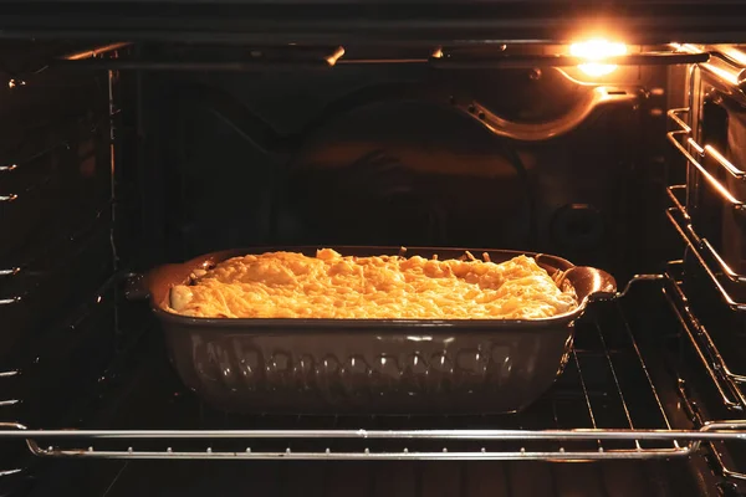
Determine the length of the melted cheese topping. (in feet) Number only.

1.0

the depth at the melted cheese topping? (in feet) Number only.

4.0

